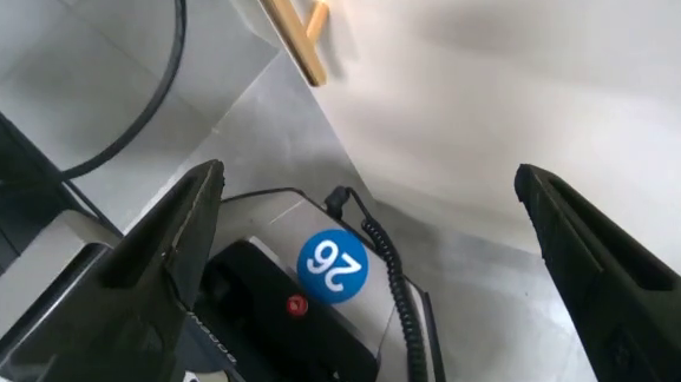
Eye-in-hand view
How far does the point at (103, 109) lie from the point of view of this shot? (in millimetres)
about 690 mm

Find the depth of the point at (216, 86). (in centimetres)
about 85 cm

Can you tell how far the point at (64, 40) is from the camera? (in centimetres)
about 57 cm

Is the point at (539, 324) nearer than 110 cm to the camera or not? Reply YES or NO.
YES

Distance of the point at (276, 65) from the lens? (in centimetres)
about 92 cm

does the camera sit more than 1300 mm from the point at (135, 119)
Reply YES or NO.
NO

